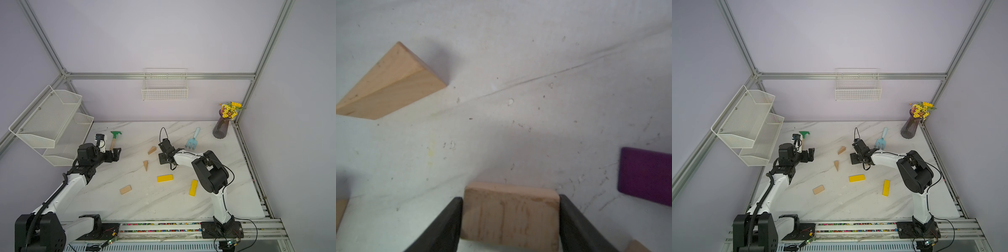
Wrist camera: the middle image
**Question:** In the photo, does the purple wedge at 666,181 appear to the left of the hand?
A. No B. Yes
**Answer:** A

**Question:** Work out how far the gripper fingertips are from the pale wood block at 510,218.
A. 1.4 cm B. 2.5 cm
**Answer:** A

